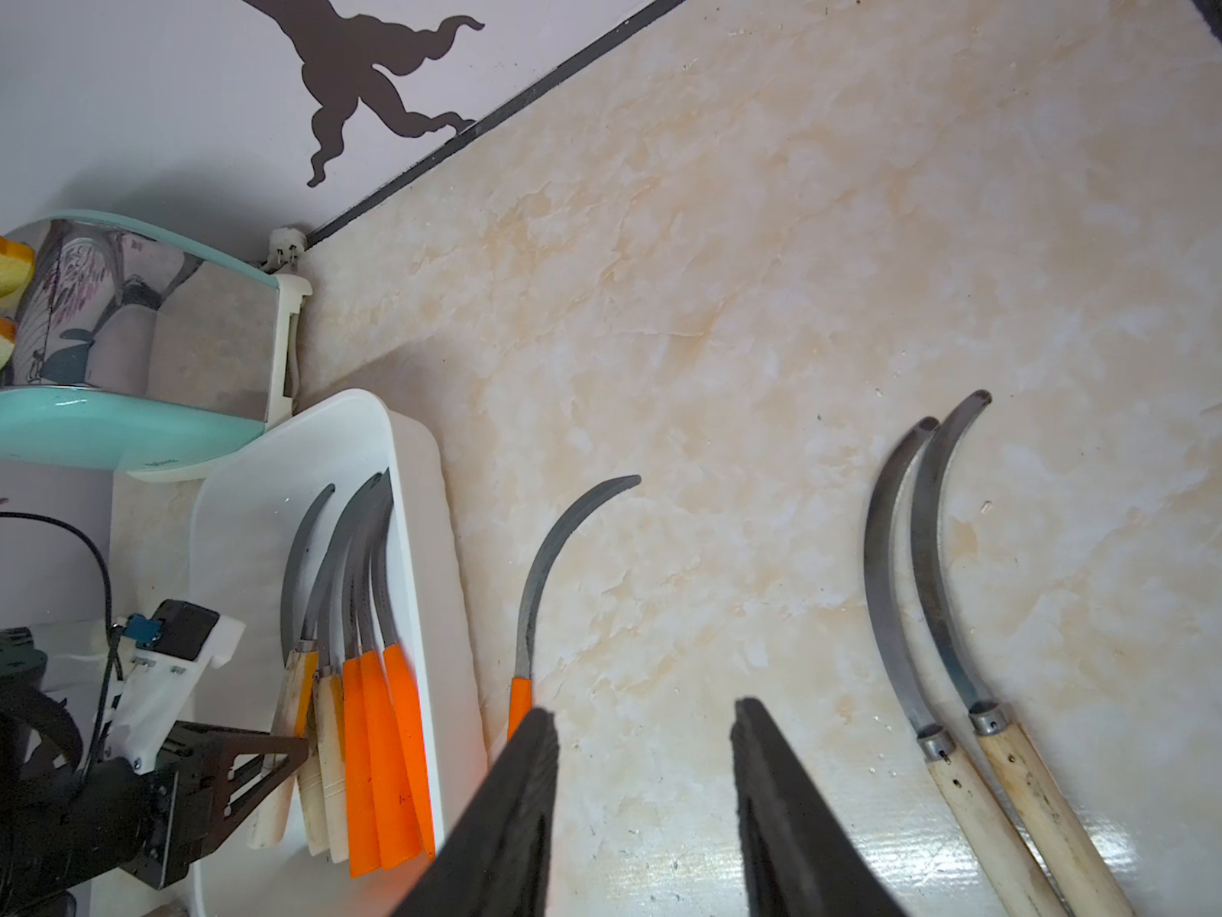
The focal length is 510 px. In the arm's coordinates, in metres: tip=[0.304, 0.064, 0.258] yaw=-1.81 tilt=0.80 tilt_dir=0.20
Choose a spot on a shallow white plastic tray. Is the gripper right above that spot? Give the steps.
Shallow white plastic tray: pixel (349, 437)
Where the gripper would land: (810, 626)
Error right in the picture ≈ -0.372 m
Error up in the picture ≈ 0.138 m
Picture right, in the arm's axes = (cos(yaw), sin(yaw)) = (cos(-1.81), sin(-1.81)) = (-0.237, -0.972)
Picture up, in the arm's axes = (-sin(yaw), cos(yaw)) = (0.972, -0.237)
Move = error right × picture right + error up × picture up = -0.372 × (-0.237, -0.972) + 0.138 × (0.972, -0.237) = (0.222, 0.329) m
Goal = tip + move = (0.304, 0.064) + (0.222, 0.329) = (0.526, 0.393) m
Distance to move = √(0.222² + 0.329²) = 0.397 m
Lined up (within 0.02 m)? 0.397 ≥ 0.02, so no
